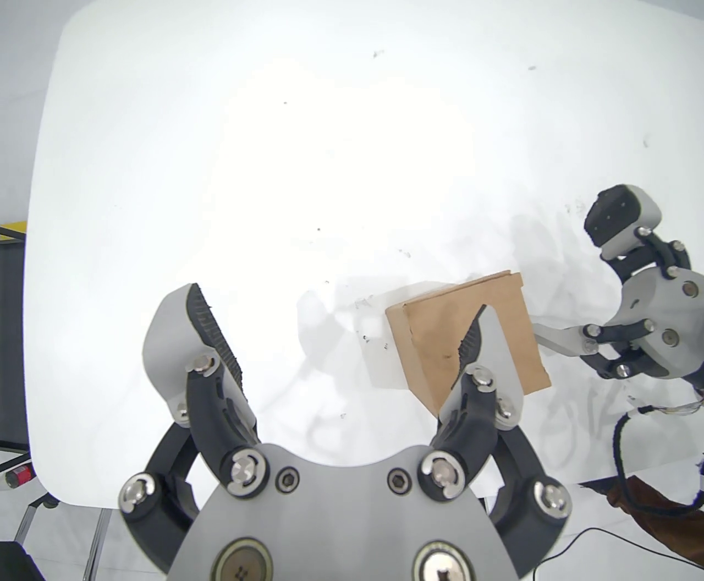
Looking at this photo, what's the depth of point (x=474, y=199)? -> Roughly 262 mm from the viewpoint.
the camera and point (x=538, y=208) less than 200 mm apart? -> no
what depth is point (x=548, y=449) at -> It's about 247 mm away.
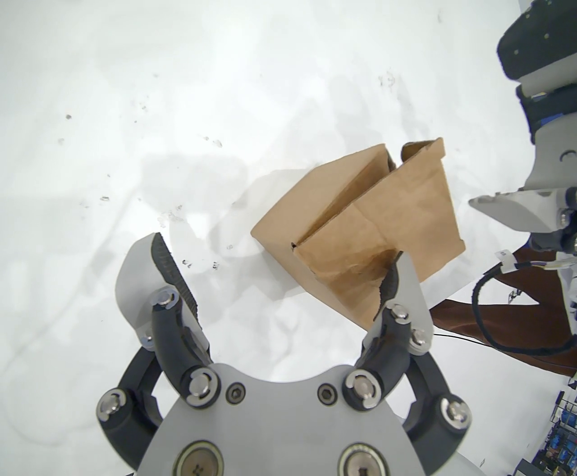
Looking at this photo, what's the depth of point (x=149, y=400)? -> Roughly 73 mm from the viewpoint.
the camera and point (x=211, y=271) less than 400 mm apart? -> yes
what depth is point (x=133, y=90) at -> It's about 132 mm away.
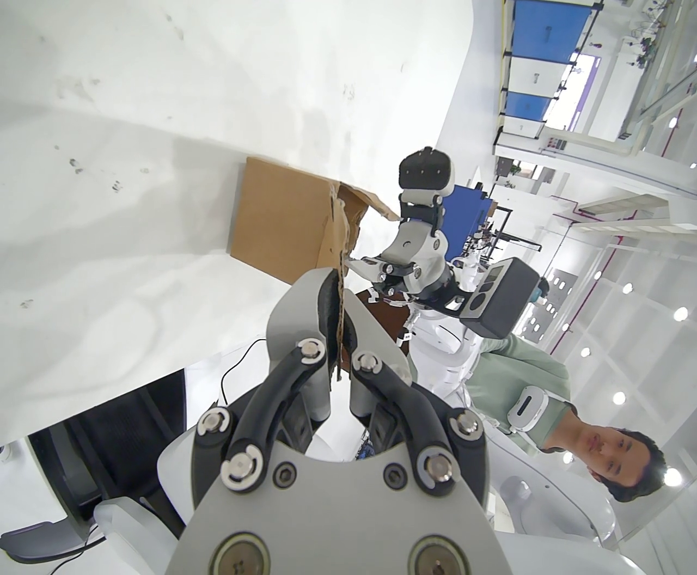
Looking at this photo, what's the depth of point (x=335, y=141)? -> Roughly 289 mm from the viewpoint.
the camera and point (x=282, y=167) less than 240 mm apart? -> yes
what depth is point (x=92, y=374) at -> It's about 166 mm away.
